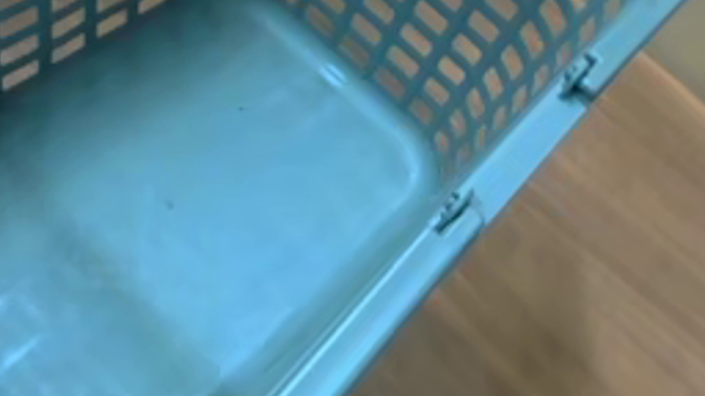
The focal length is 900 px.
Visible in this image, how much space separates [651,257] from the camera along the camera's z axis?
714 mm

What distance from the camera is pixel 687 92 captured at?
0.83 metres

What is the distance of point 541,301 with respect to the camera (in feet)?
2.16

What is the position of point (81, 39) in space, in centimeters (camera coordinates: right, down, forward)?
(-17.8, -10.5, 58.8)

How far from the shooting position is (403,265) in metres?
0.30

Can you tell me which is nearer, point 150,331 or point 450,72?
point 150,331

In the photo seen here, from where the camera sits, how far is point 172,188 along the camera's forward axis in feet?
1.90

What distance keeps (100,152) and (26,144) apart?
0.145 ft

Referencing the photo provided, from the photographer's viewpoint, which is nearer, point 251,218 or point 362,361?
point 362,361

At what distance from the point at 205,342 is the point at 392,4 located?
258 millimetres

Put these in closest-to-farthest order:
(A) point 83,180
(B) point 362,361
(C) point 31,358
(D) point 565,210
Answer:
(B) point 362,361, (C) point 31,358, (A) point 83,180, (D) point 565,210

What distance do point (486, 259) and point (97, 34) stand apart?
317 mm

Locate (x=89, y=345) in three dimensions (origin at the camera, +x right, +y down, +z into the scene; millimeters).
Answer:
(-146, 81, 519)

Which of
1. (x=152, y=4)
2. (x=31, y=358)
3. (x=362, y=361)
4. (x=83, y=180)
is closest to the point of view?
(x=362, y=361)

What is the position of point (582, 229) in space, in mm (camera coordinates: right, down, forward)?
(182, 24, 704)

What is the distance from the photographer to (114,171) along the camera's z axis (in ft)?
1.88

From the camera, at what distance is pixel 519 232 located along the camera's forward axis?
2.240 ft

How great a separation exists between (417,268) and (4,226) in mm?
326

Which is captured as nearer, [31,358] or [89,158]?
[31,358]

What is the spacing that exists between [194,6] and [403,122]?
17.5 cm

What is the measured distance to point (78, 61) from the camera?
0.59 m

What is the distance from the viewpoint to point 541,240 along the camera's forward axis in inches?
27.03

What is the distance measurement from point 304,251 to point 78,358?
0.15 meters
